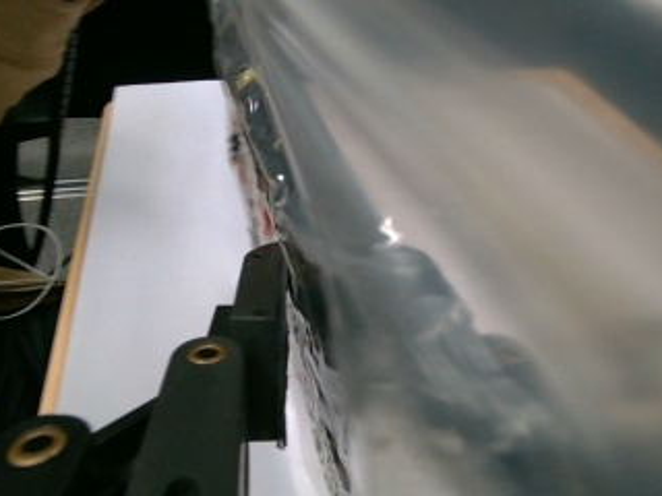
depth of pixel (582, 399): 255 mm
depth of pixel (96, 242): 340 mm
depth of pixel (189, 211): 371 mm
depth of pixel (65, 230): 1191 mm
depth of pixel (507, 168): 323 mm
